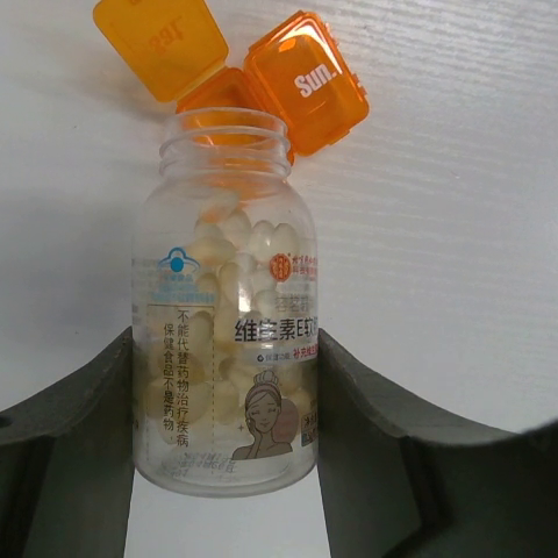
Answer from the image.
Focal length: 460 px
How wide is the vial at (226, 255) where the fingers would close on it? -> The vial at (226, 255) has a width of 0.048m.
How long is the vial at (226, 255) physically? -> Taking its longest dimension, the vial at (226, 255) measures about 0.094m.
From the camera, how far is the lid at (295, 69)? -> The lid at (295, 69) sits 0.146m from the camera.
